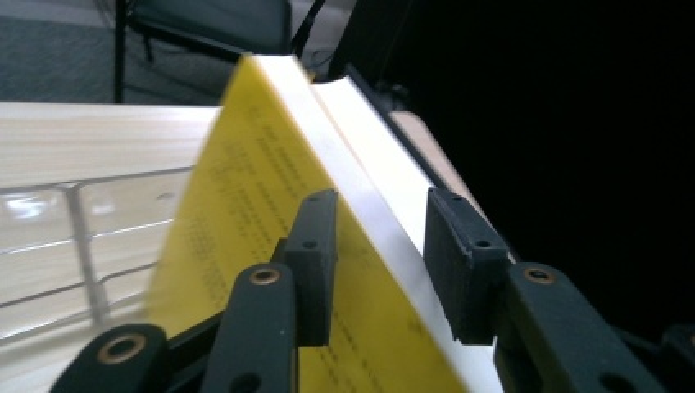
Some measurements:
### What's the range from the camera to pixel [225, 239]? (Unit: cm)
Approx. 15.7 centimetres.

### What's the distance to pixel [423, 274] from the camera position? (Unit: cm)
Approx. 9.1 centimetres.

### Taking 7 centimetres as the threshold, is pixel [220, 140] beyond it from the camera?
Yes.

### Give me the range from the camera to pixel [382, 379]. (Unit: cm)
Approx. 10.4 centimetres.

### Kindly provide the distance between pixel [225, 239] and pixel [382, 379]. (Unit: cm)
Approx. 9.0 centimetres.

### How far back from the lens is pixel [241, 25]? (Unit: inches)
Approx. 36.0 inches.

